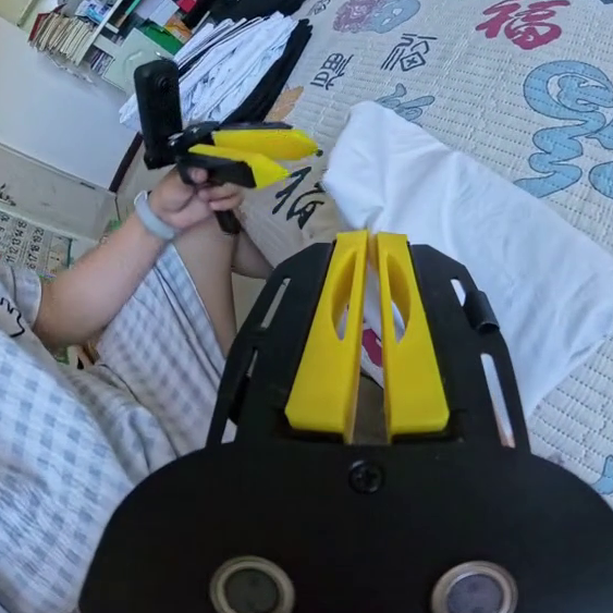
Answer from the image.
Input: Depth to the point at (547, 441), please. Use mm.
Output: 164 millimetres
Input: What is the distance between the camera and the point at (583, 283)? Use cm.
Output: 12.9 centimetres
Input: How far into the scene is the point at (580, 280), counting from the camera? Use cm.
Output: 13.0 centimetres
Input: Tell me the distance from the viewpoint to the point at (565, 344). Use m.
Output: 0.136 metres
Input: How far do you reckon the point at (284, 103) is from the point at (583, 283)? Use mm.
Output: 430 millimetres
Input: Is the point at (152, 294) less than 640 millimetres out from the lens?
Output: yes
